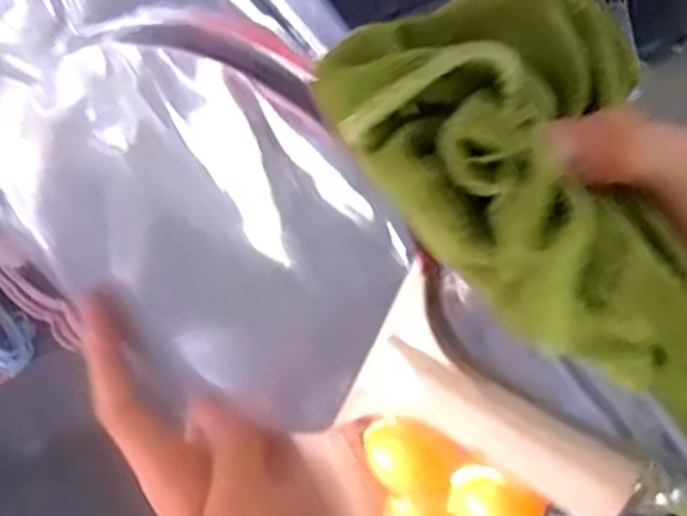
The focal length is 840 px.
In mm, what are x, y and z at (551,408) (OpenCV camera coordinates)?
(72, 52, 287)

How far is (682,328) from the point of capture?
10.26 inches

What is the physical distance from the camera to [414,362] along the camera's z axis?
0.952 feet

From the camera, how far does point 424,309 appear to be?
28.2cm

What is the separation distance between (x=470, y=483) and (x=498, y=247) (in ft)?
0.394

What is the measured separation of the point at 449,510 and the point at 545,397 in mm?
68

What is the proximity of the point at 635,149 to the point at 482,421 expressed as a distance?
4.20 inches

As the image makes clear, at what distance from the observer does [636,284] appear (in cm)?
24.9

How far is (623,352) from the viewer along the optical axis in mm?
262

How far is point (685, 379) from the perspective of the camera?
267 mm

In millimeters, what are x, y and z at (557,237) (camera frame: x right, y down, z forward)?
(58, -5, 225)

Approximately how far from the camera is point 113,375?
0.347 meters

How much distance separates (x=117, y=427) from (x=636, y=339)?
21.0 cm

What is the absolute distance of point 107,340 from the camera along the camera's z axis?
0.344 metres

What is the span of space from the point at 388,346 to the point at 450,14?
4.40 inches

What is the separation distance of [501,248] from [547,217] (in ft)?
0.050

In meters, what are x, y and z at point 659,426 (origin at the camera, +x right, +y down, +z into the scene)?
(0.106, 0.056, 0.276)

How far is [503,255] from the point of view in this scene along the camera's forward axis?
9.09 inches
